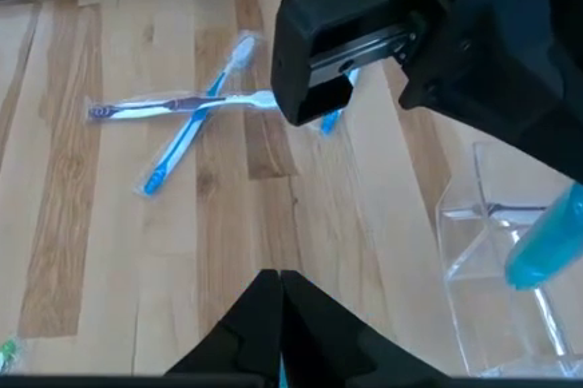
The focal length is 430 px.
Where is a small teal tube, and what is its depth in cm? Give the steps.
Position in the image: (580, 218)
Opposite edges: (546, 210), (581, 255)
Apparent size = √((581 - 546)² + (255 - 210)²) = 57 px
Physical size ≈ 2.1 cm
Depth = focal length · physical size / apparent size = 430 · 2.1 / 57 = 15.8 cm
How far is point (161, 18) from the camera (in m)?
0.460
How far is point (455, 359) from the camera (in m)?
0.275
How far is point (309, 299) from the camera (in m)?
0.086
